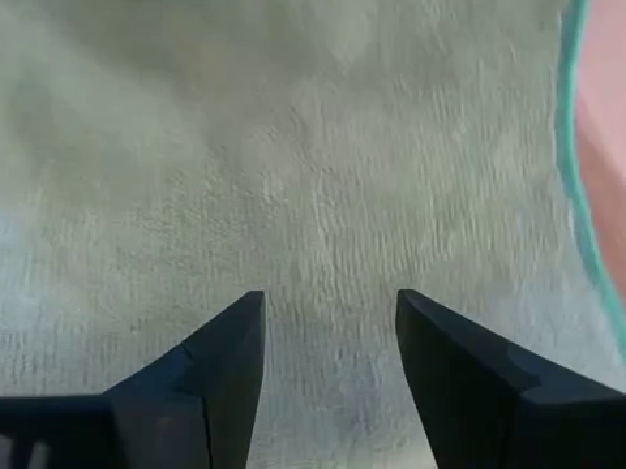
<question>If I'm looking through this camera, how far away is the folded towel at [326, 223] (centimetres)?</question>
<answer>14.4 centimetres</answer>
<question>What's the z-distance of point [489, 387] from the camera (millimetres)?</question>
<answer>66 millimetres</answer>
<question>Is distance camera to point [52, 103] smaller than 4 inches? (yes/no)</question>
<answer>no</answer>
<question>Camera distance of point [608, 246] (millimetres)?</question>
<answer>152 millimetres</answer>
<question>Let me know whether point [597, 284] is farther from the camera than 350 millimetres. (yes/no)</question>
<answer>no</answer>
